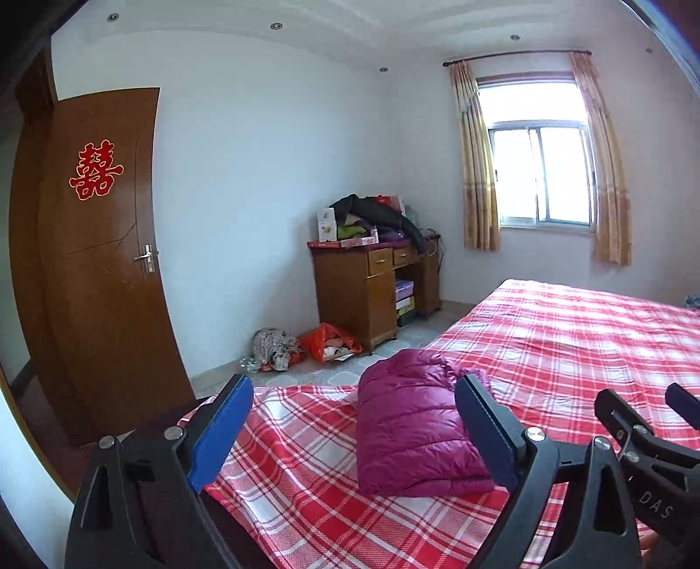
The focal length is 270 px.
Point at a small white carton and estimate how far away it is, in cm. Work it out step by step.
Location: (327, 226)
Opposite edges: (325, 208), (328, 241)
Size in pixels = √((328 - 325)² + (241 - 208)²) = 33 px
Actual size ≈ 26.4 cm
Depth = focal length · actual size / size in pixels = 270 · 26.4 / 33 = 216.0 cm
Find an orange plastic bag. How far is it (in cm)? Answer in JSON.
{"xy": [330, 344], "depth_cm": 196.5}
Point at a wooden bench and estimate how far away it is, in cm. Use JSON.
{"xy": [363, 285], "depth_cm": 191.0}
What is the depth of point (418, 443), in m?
0.314
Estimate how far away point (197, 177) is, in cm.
147.5
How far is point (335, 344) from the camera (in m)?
1.975
